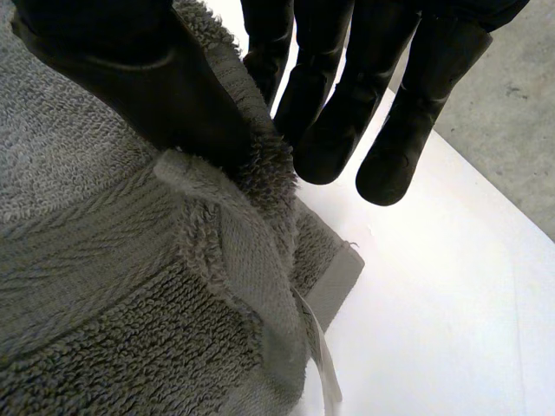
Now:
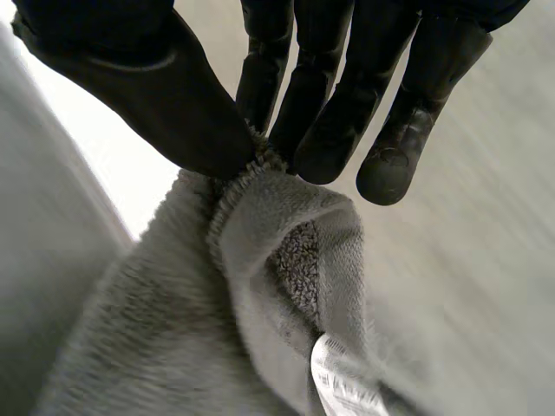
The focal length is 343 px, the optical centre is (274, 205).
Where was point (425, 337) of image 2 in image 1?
[508, 140]
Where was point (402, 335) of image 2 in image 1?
[480, 146]
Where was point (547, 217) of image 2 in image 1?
out of view
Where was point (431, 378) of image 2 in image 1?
[520, 184]
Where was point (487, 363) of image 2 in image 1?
out of view
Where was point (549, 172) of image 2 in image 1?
out of view
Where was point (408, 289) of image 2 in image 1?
[482, 88]
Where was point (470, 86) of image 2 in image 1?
out of view
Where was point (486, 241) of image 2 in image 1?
out of view
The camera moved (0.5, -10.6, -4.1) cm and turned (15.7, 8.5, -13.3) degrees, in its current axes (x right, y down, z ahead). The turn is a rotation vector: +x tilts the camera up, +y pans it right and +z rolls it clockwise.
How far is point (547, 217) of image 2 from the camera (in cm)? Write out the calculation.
In image 1: out of view, so can't triangulate
Depth ≈ 49.6 cm
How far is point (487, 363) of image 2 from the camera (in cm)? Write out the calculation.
In image 1: out of view, so can't triangulate
Depth ≈ 54.1 cm
